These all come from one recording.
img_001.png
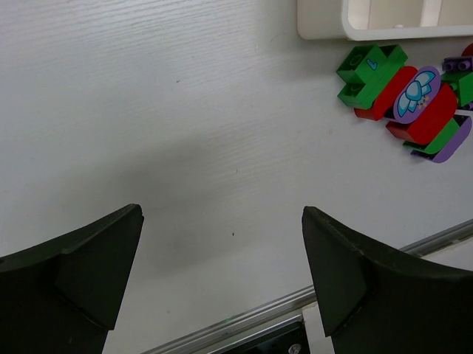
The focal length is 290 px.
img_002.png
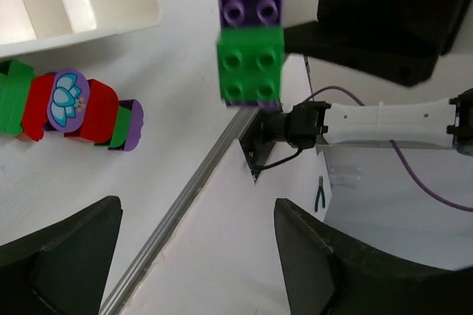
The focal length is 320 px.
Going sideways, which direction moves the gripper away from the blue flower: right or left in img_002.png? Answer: right
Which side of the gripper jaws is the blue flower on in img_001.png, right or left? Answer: right
